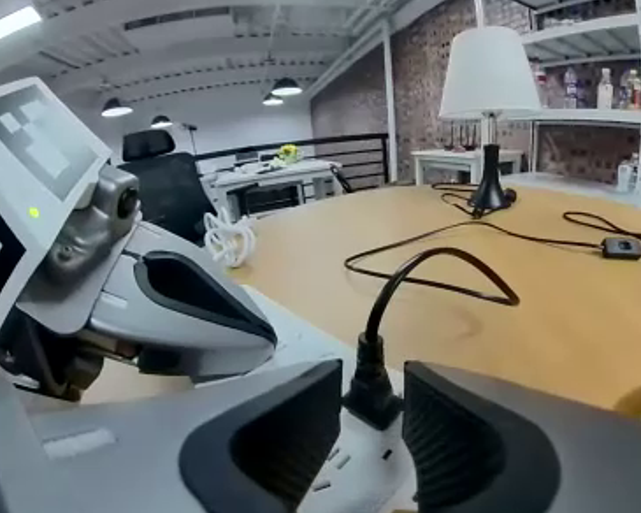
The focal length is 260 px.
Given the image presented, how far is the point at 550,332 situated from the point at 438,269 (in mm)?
142

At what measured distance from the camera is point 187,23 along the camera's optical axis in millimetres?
2225

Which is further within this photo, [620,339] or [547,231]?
[547,231]

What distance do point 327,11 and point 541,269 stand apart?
3.841 m

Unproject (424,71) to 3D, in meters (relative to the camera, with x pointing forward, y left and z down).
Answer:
(2.172, -0.984, -1.913)

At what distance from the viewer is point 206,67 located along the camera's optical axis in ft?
13.337

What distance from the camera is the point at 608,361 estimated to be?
0.366ft

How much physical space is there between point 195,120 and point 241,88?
1051 mm

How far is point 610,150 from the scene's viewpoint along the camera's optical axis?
844 mm

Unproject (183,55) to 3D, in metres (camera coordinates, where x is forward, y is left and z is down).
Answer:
(3.115, 2.120, -2.764)

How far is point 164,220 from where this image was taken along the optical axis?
4.798 ft

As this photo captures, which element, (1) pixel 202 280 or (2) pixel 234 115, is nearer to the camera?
(1) pixel 202 280

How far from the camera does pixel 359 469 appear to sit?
0.095 meters

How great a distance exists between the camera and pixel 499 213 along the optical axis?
1.363ft

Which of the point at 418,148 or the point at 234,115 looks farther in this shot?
the point at 234,115

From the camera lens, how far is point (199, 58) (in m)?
3.201

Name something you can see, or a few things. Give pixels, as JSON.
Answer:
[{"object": "plug", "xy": [367, 387]}]

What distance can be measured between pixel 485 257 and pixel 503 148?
1.974 meters
